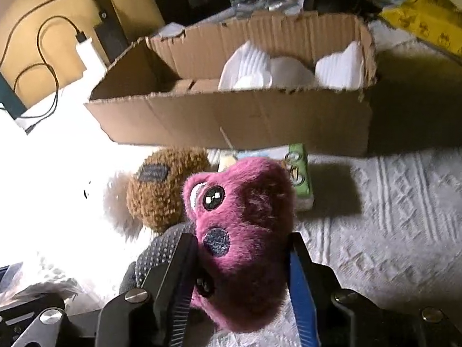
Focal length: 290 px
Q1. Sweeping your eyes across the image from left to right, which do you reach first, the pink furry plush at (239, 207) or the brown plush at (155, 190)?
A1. The brown plush

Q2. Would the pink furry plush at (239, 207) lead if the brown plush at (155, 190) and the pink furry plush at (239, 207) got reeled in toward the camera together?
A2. Yes

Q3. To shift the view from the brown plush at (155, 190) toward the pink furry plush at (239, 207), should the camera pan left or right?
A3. Right

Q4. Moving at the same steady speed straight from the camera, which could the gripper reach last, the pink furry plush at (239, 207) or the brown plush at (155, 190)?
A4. The brown plush

